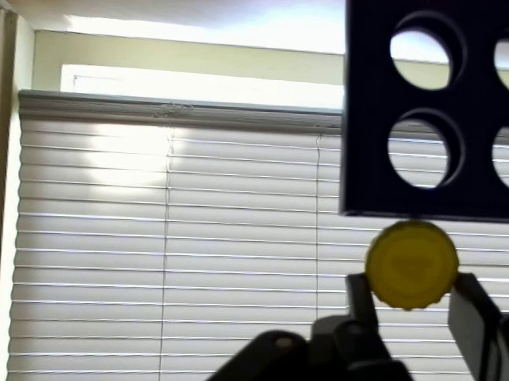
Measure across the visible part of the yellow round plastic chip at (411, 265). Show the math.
Actual span ≈ 2.9 cm
Endpoints: (394, 224), (429, 305)
Apparent span = √((429 - 394)² + (305 - 224)²) = 88 px
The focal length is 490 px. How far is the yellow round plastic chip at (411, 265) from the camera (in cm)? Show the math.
Depth = focal length · actual span / apparent span = 490 · 2.9 / 88 = 16.1 cm
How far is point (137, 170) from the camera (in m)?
0.608
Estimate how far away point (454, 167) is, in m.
0.160
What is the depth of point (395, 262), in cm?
15.9
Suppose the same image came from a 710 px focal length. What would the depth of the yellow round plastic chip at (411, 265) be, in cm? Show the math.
Depth = focal length · actual span / apparent span = 710 · 2.9 / 88 = 23.4 cm
